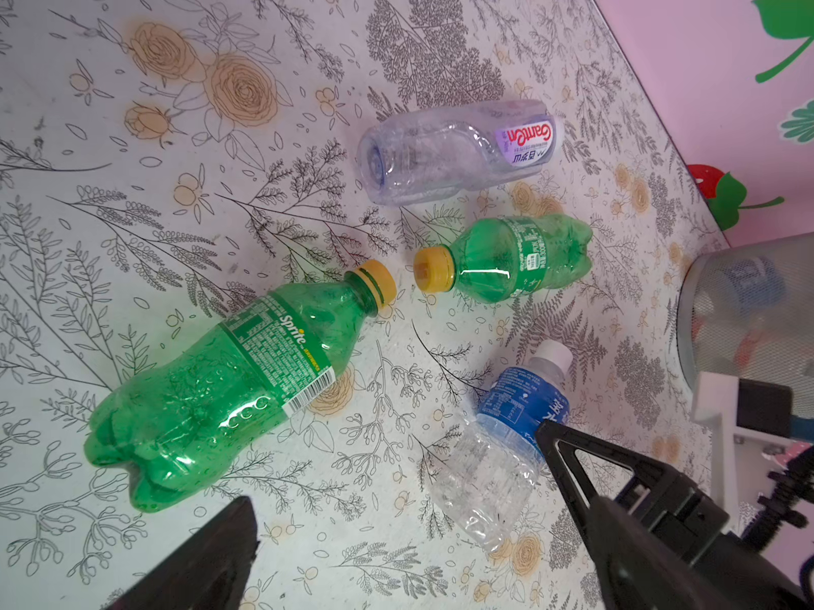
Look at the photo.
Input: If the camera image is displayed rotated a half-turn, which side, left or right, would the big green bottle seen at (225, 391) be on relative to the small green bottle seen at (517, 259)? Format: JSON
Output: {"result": "right"}
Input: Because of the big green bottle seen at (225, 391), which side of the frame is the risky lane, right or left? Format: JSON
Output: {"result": "left"}
